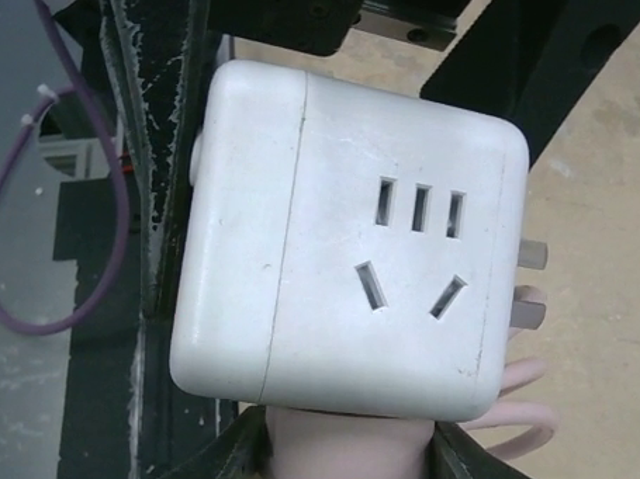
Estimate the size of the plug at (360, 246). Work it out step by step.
Real span ≈ 5.6 cm
Opposite edges: (190, 225), (515, 265)
Span in pixels = √((515 − 190)² + (265 − 225)²) = 327 px
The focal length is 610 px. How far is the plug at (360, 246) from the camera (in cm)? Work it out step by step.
Depth = focal length × real span ÷ span in pixels = 610 × 5.6 ÷ 327 = 10.4 cm
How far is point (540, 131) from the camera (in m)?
0.130
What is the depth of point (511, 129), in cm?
11.0
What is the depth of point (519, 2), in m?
0.128
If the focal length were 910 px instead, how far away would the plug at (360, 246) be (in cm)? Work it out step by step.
Depth = focal length × real span ÷ span in pixels = 910 × 5.6 ÷ 327 = 15.6 cm
